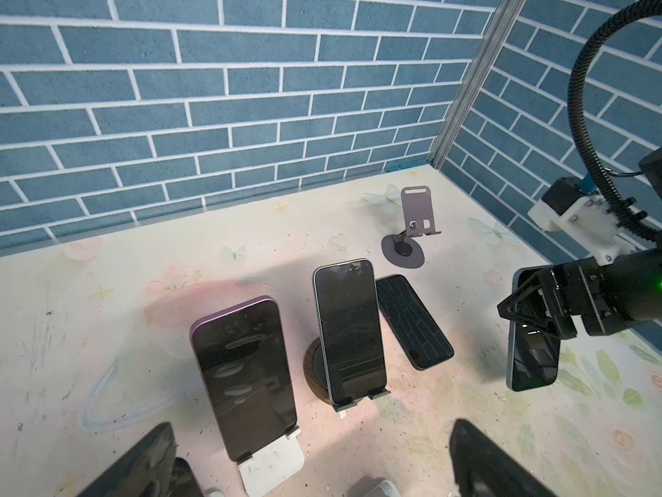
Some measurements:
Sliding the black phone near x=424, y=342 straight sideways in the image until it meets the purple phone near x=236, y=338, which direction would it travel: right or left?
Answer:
left
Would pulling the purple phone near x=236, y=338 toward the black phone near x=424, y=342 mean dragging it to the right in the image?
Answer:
yes
